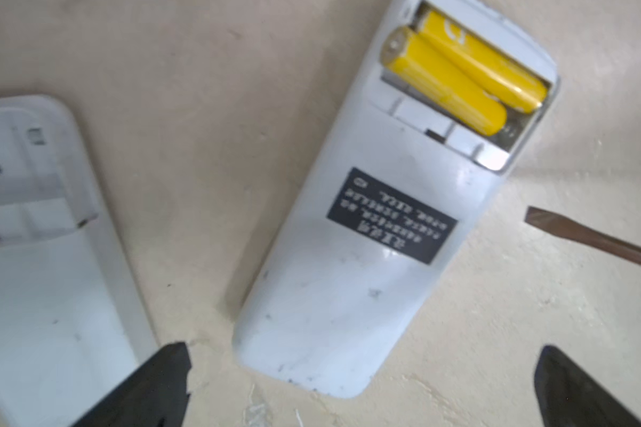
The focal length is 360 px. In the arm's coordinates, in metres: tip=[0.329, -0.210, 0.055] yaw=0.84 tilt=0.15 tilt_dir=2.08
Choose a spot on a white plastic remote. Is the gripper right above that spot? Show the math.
White plastic remote: pixel (355, 295)
Spot straight below the gripper: (353, 296)
Gap right in the picture: about 0.000 m
Gap up in the picture: about 0.000 m
Picture right, in the arm's axes = (cos(yaw), sin(yaw)) = (cos(0.84), sin(0.84)) = (0.667, 0.745)
Picture up, in the arm's axes = (-sin(yaw), cos(yaw)) = (-0.745, 0.667)
Move = gap right * picture right + gap up * picture up = 0.000 * (0.667, 0.745) + 0.000 * (-0.745, 0.667) = (0.000, 0.000) m
New position = tip + move = (0.329, -0.210) + (0.000, 0.000) = (0.329, -0.210) m
Length of the move = sqrt(0.000^2 + 0.000^2) = 0.000 m
Lined up (within 0.02 m)? 0.000 < 0.02, so yes
